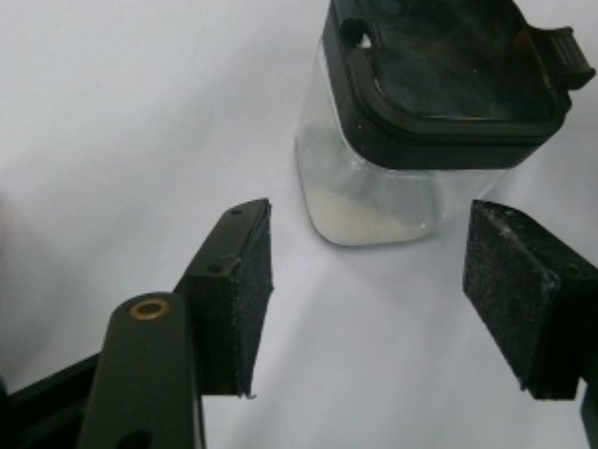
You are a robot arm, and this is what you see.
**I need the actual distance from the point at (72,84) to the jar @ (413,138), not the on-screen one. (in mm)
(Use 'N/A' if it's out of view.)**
Looks like 172 mm.

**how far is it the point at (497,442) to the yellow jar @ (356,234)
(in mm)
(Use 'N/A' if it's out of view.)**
N/A

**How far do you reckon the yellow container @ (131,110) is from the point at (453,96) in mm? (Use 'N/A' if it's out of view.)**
N/A

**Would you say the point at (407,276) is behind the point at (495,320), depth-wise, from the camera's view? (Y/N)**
Y

